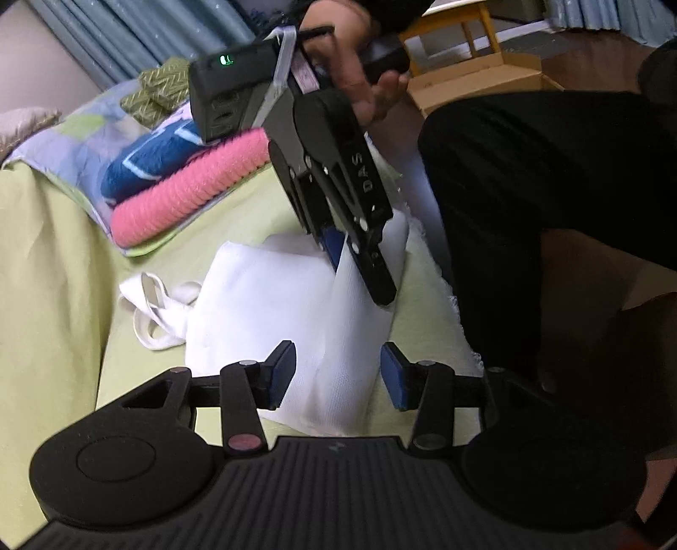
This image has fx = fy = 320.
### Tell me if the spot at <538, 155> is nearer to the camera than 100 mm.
no

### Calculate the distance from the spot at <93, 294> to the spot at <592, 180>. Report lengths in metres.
roughly 0.772 m

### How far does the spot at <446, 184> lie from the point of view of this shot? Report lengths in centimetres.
It's roughly 36.5 cm from the lens.

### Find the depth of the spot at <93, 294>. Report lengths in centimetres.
It's roughly 47.1 cm from the lens.

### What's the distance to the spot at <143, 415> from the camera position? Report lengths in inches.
Approximately 2.4 in.

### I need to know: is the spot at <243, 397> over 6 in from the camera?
no

